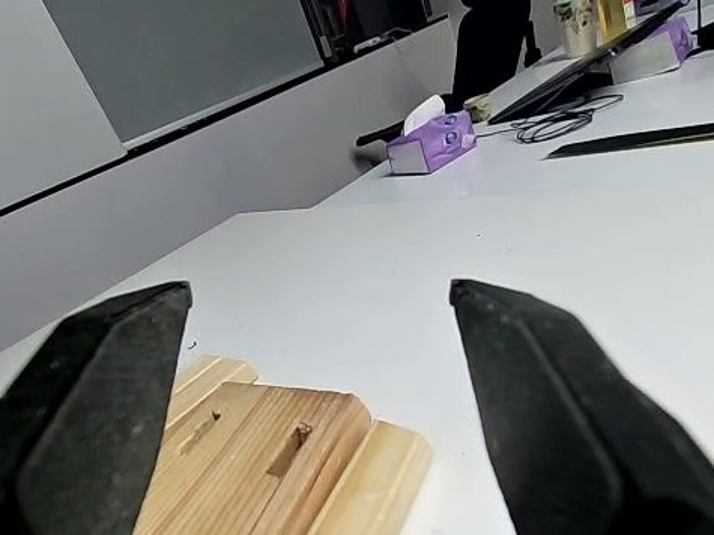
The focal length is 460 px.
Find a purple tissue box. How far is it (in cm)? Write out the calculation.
Location: (423, 151)
Opposite edges: (392, 168), (470, 124)
Apparent size = √((470 - 392)² + (168 - 124)²) = 90 px
True size ≈ 14.3 cm
Distance = focal length × true size / apparent size = 460 × 14.3 / 90 = 73.1 cm
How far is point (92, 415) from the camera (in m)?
0.064
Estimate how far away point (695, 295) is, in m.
0.284
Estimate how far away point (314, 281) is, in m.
0.533
